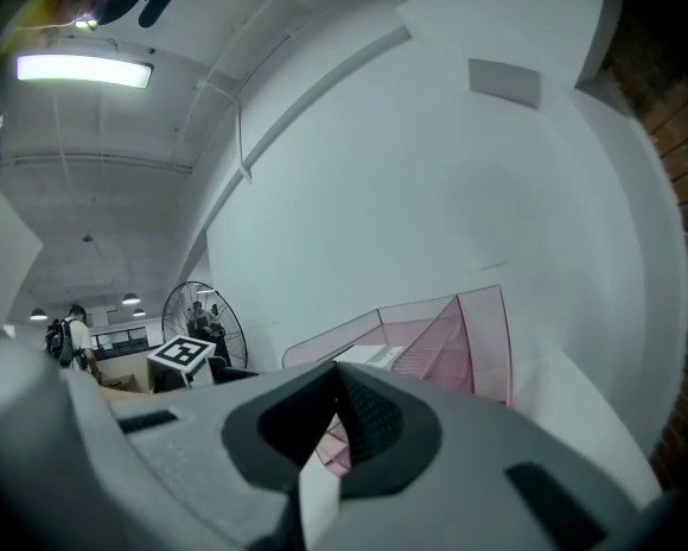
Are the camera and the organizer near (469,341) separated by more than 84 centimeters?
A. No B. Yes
A.
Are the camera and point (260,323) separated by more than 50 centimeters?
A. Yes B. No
A.
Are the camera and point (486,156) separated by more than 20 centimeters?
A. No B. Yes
B.
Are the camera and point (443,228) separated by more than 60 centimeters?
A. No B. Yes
A.
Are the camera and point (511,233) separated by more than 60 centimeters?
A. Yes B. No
B.
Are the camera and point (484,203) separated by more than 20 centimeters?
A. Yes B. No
A.
